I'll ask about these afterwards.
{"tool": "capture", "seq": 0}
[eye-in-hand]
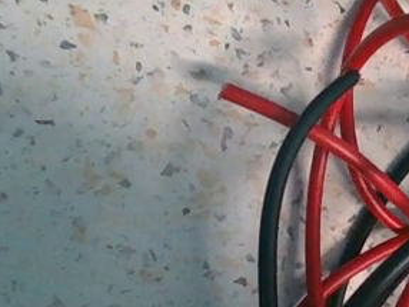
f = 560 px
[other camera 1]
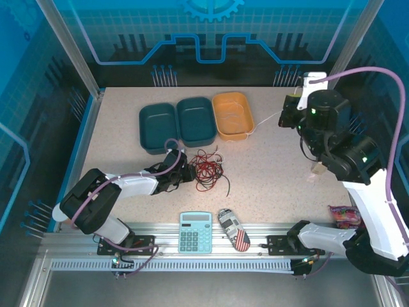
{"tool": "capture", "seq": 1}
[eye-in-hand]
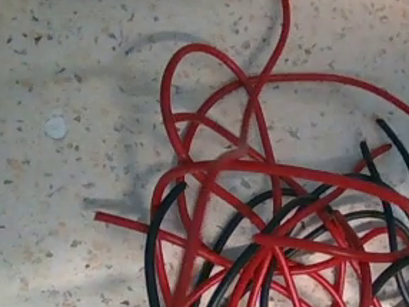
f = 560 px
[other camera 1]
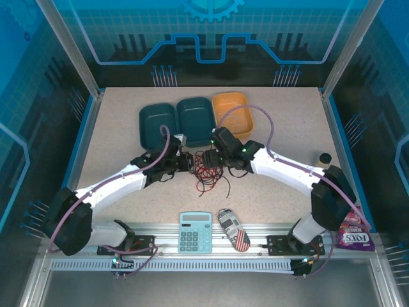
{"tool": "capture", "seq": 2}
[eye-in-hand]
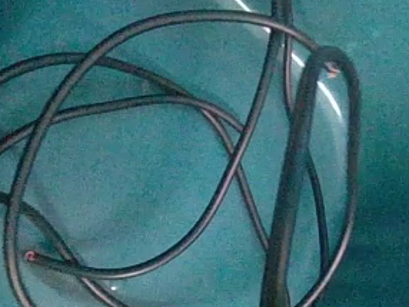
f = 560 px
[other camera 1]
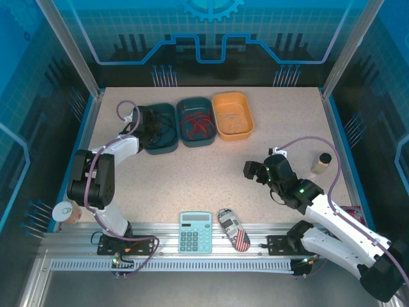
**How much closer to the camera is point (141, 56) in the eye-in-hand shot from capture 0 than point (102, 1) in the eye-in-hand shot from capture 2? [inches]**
2.6 in

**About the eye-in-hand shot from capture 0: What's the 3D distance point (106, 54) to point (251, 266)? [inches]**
approx. 2.0 in

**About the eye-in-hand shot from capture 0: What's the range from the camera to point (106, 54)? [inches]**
approx. 4.3 in

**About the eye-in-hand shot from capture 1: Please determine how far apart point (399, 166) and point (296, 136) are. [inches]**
approx. 2.1 in

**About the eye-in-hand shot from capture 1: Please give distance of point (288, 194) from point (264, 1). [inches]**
approx. 3.3 in

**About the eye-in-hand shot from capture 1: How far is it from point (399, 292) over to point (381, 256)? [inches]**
approx. 1.3 in

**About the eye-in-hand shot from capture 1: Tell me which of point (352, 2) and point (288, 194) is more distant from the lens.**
point (352, 2)

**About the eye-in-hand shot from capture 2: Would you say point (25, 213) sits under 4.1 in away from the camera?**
no

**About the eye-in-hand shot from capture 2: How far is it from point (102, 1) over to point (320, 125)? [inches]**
approx. 3.8 in

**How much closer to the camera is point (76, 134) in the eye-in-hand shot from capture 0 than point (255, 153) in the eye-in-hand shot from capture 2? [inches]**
4.0 in

